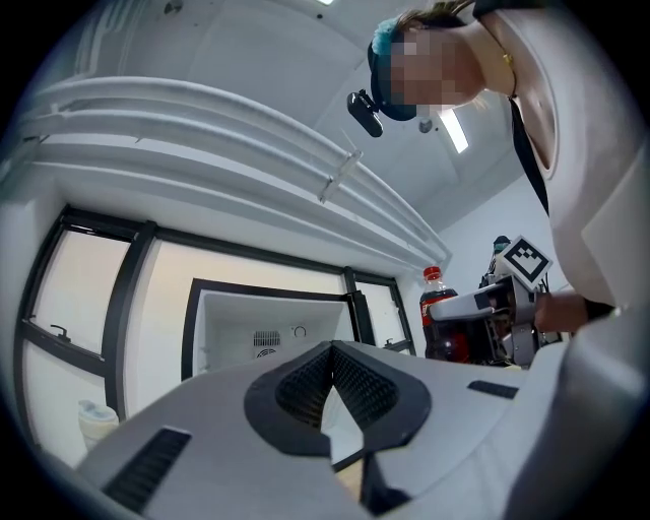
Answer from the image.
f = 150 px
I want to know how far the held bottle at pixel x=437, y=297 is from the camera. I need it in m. 0.19
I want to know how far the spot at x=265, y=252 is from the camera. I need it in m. 1.14
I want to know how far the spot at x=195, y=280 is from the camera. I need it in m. 0.25
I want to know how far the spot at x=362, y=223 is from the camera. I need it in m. 1.39
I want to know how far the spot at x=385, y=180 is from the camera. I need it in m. 2.23
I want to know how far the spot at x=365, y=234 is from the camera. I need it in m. 1.50
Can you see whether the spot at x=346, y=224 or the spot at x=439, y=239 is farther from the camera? spot at x=439, y=239
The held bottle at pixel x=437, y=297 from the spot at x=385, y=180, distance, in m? 2.58
